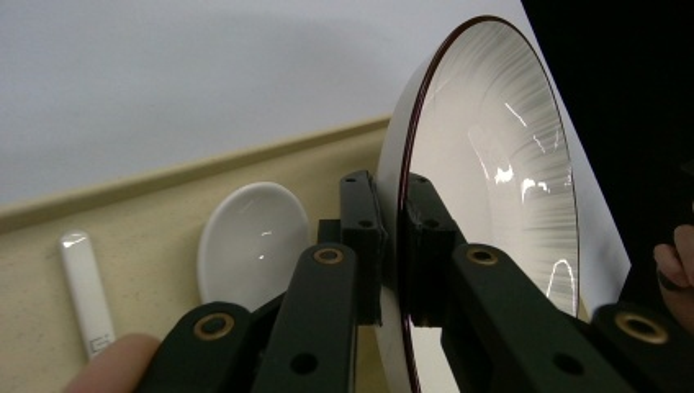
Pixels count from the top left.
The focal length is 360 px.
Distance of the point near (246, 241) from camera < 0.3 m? yes
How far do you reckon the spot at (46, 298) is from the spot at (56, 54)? ~0.077 m
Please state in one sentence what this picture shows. The picture shows a black gripper holding a white dish by its rim near a beige tray with smaller white items on it.
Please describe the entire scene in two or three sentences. A black two-jawed gripper grasps the edge of a white, bowl-like dish with a dark reddish rim, which is tilted on its side. Beneath it is a beige tray holding a small white rounded piece and a slender white object, and the tray rests on a pale surface. Parts of a person's fingers are visible near the lower left and at the right edge.
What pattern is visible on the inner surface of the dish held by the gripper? Greyish radiating streaks
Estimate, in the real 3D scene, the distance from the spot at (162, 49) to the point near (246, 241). Roughly 0.081 m.
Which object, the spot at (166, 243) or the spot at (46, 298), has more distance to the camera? Looks like the spot at (166, 243).
